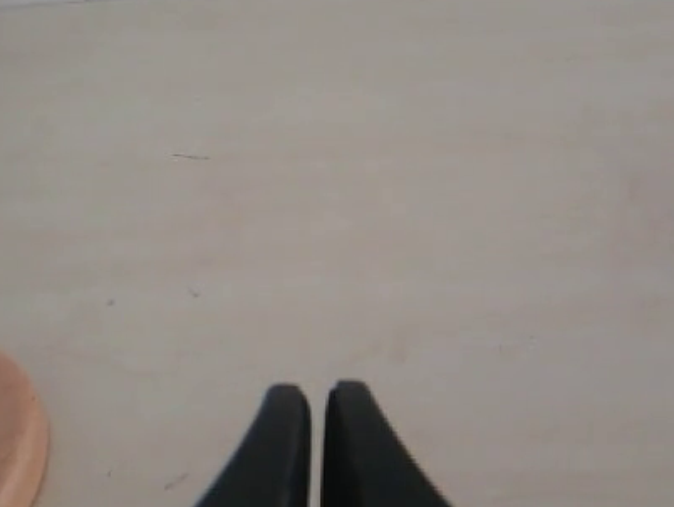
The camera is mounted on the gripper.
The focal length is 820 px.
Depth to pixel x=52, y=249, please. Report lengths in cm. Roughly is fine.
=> 42 centimeters
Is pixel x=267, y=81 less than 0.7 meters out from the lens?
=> yes
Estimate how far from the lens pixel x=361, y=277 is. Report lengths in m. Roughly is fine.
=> 0.38 meters
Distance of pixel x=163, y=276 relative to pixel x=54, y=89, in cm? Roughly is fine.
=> 23 centimeters
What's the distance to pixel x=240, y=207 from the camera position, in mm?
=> 435 millimeters
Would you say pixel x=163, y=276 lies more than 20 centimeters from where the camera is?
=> yes
